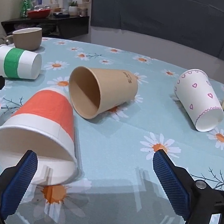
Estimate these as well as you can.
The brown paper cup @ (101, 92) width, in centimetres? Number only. 5.9
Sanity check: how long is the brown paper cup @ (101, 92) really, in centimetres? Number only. 10.0
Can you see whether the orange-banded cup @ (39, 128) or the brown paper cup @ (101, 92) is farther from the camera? brown paper cup
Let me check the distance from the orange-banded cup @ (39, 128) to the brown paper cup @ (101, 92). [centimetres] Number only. 9.6
